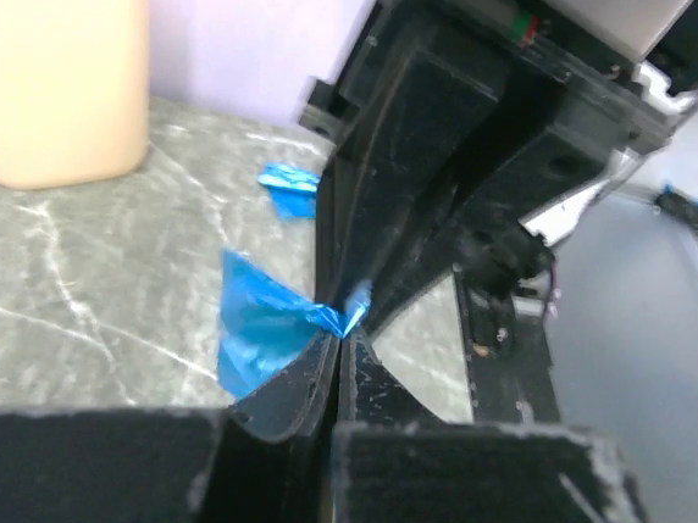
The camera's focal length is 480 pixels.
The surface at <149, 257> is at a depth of 54.7 cm.
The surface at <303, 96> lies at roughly 75.7 cm from the camera.
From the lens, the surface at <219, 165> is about 66.4 cm away.
